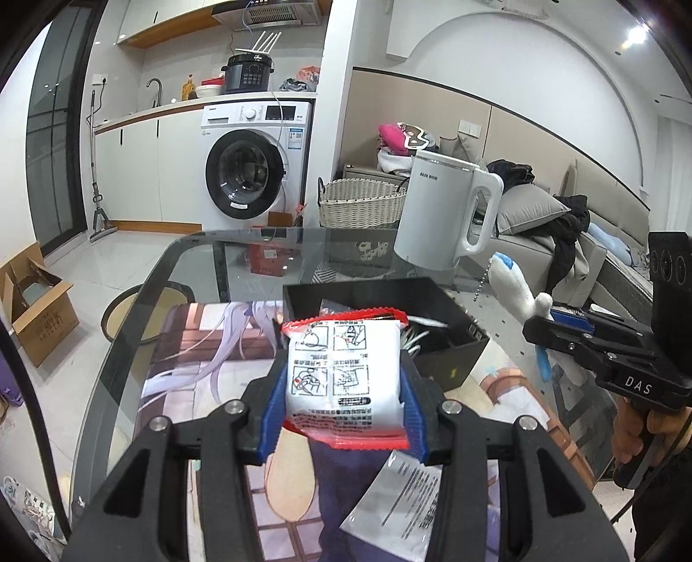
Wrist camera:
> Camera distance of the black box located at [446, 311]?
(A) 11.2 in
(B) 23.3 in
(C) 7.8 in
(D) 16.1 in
(A) 11.2 in
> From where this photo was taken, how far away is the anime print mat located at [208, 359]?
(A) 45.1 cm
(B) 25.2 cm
(B) 25.2 cm
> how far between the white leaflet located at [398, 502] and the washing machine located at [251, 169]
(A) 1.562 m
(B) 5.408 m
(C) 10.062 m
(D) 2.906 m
(A) 1.562 m
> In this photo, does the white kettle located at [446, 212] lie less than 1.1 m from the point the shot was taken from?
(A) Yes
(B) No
(A) Yes
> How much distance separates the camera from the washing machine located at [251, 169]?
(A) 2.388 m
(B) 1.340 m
(B) 1.340 m
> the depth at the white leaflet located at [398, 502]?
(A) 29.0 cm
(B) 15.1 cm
(B) 15.1 cm
